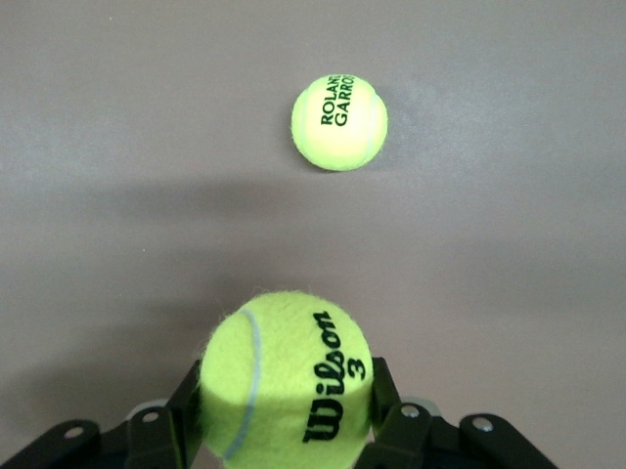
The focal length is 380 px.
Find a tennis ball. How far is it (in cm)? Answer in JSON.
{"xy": [286, 390], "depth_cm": 11.3}
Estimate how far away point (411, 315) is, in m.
0.33
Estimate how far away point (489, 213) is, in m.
0.32
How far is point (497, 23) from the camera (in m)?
0.29
